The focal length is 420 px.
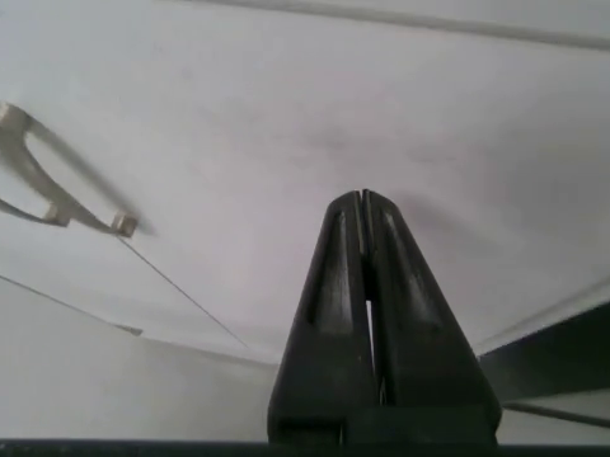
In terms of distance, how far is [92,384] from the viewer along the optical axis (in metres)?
0.974

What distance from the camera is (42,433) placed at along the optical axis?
2.992 feet

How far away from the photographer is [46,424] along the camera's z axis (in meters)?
0.950

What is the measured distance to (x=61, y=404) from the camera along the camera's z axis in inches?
37.92

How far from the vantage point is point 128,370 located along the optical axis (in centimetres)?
98.0

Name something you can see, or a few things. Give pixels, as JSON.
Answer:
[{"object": "handles", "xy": [31, 178]}, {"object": "door panel", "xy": [461, 114]}]
